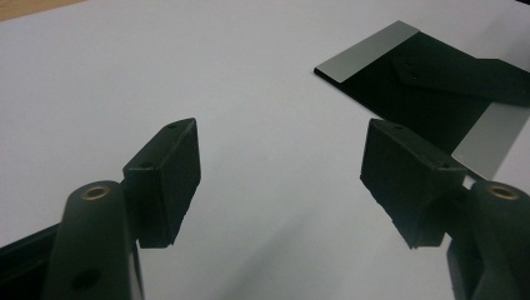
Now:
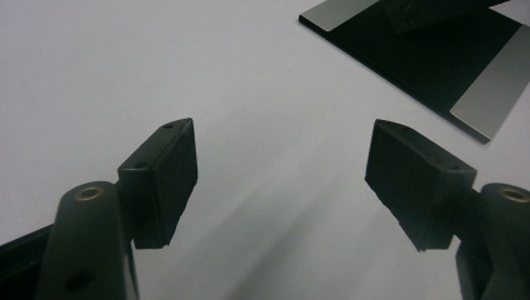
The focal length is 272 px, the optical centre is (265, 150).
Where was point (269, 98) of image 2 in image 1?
[290, 141]
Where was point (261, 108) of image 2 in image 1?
[283, 150]
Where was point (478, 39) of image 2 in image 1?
[474, 89]
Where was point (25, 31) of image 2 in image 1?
[85, 82]
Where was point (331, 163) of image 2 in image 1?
[346, 201]
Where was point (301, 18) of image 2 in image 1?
[316, 70]
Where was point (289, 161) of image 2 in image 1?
[309, 199]
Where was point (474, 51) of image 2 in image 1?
[471, 101]
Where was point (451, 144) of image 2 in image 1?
hidden
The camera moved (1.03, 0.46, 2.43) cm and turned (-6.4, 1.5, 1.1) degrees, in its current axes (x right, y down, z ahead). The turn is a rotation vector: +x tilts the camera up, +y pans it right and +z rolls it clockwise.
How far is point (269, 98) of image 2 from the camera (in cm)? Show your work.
Same point in image 1: (290, 141)
Lens distortion: small
Without the rotation = (290, 141) rotated by (6.4, -1.5, -1.1) degrees = (283, 110)
Shift in x = 283 − 269 = 14 px
Pixels from centre = 283 − 265 = 18 px
Depth = (focal length × move right − pixels from centre × move ahead) / shift = (272 × 1.03 − 18 × 2.43) / 14 = (280.16 − 43.74) / 14 = 236.42 / 14 = 16.9 cm
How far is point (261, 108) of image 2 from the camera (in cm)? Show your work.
Same point in image 1: (283, 150)
Lens distortion: small
Without the rotation = (283, 150) rotated by (6.4, -1.5, -1.1) degrees = (276, 119)
Shift in x = 276 − 261 = 15 px
Pixels from centre = 276 − 265 = 11 px
Depth = (focal length × move right − pixels from centre × move ahead) / shift = (272 × 1.03 − 11 × 2.43) / 15 = (280.16 − 26.73) / 15 = 253.43 / 15 = 16.9 cm
